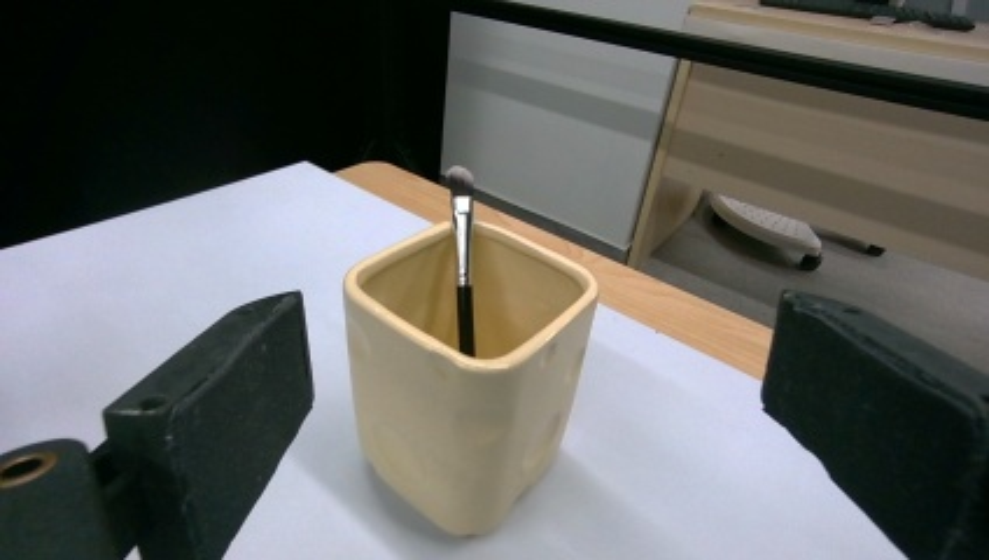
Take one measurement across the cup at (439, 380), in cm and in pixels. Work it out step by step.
Actual size ≈ 12.6 cm
Endpoints: (372, 466), (543, 250)
Apparent size = √((543 - 372)² + (466 - 250)²) = 275 px
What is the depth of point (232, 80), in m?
1.19
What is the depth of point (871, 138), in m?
1.06
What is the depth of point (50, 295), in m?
0.33
